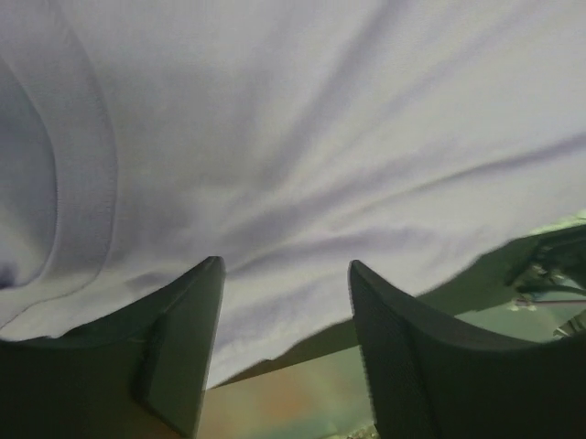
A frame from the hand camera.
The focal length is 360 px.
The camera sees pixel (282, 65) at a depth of 14 centimeters.
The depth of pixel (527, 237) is 34 centimeters.
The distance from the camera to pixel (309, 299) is 27 centimeters.
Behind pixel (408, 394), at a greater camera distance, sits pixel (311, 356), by 26 centimeters.
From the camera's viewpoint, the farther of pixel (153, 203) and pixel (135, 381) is pixel (153, 203).
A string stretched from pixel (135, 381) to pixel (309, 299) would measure 21 centimeters.
